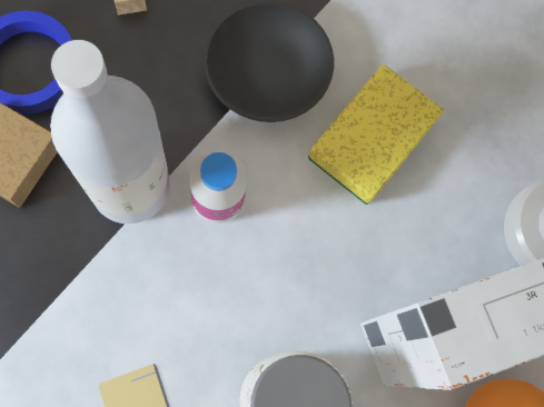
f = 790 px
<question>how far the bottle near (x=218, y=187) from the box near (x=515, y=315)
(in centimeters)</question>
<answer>24.6</answer>
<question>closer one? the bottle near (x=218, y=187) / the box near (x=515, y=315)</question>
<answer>box</answer>
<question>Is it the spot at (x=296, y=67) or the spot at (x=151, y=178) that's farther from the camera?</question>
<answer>spot at (x=296, y=67)</answer>
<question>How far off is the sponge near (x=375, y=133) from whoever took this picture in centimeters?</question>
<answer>73.7</answer>
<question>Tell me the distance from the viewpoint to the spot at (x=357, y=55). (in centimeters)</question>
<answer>78.6</answer>
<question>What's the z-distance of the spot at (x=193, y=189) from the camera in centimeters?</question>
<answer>66.8</answer>
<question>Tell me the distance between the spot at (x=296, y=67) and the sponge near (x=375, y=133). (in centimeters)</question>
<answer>10.7</answer>
